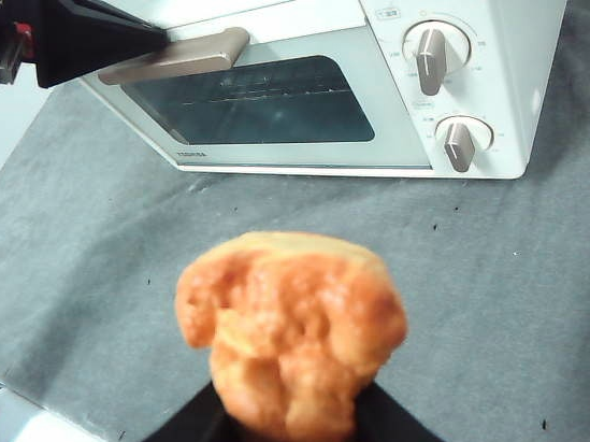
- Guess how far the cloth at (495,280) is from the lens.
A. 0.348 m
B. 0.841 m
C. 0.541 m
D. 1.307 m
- A.
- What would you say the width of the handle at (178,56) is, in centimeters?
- 2.3 cm.
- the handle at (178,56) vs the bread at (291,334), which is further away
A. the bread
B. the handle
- B.
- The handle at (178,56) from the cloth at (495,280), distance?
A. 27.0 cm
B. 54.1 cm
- A.
